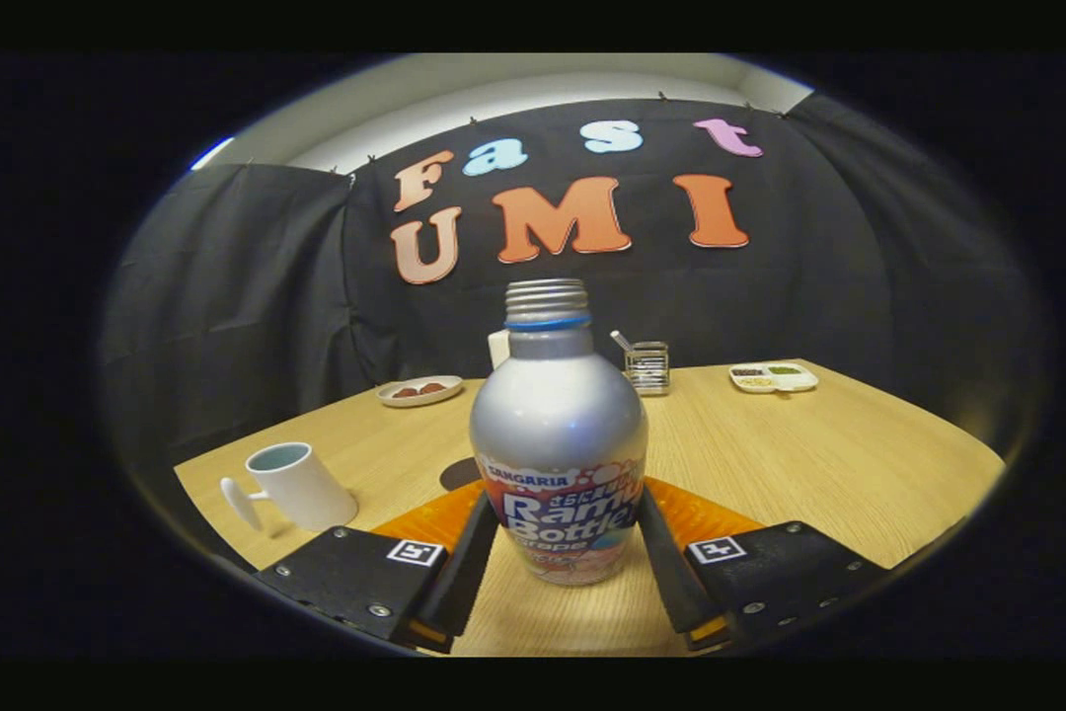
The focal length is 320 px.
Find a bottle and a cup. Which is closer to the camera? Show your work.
Bottle: at (560, 445), depth ≈ 9.3 cm
Cup: at (297, 485), depth ≈ 19.6 cm
Depths: 9.3 < 19.6
Answer: bottle
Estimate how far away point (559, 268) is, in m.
0.900
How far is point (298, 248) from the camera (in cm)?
77.1
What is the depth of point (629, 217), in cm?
81.0
